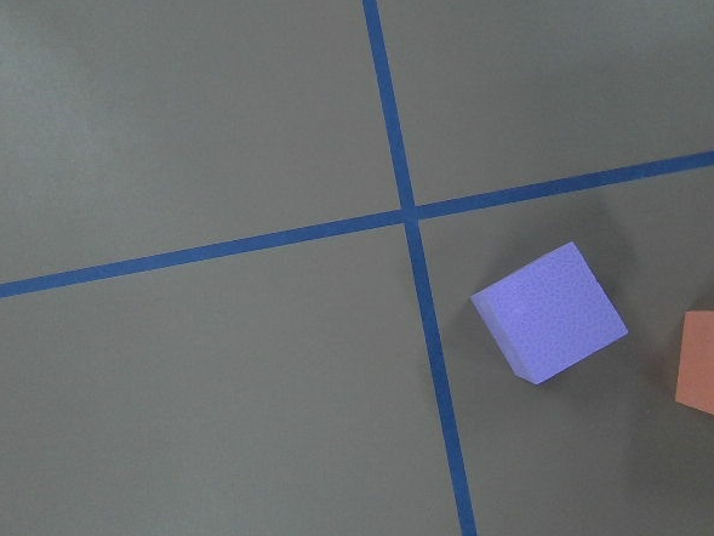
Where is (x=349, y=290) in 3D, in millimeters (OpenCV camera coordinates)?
(-5, 16, 395)

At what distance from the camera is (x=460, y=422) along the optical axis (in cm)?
38.5

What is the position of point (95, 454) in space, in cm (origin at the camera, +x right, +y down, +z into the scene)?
(-18.7, 13.3, 39.9)

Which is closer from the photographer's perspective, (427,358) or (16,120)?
(427,358)

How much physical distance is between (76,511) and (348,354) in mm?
225

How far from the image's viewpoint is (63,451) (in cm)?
40.0

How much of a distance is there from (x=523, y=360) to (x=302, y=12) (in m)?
0.29

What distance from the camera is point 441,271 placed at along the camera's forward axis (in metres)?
0.39

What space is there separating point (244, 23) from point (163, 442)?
308 mm

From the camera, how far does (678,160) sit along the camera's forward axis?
0.39 m

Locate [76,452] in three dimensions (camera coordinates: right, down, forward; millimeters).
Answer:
(-201, 133, 400)

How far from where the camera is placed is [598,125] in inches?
15.38

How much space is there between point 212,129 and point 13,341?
21.3 centimetres

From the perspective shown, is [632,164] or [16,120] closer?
[632,164]

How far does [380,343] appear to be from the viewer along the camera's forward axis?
0.39 m

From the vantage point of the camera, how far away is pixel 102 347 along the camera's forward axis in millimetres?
403

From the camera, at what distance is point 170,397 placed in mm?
398

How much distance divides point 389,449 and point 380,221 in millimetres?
158

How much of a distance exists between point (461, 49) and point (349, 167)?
0.12m

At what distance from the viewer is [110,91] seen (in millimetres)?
413
